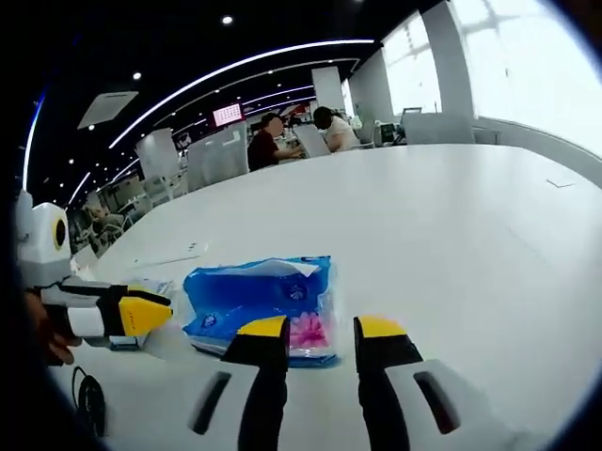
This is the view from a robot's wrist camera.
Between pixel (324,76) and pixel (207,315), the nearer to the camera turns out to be pixel (207,315).
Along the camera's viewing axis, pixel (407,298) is 15.9 centimetres out.
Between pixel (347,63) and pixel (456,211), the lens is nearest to pixel (456,211).
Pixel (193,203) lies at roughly 61.6 centimetres from the camera.
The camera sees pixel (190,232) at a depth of 38.5 centimetres.
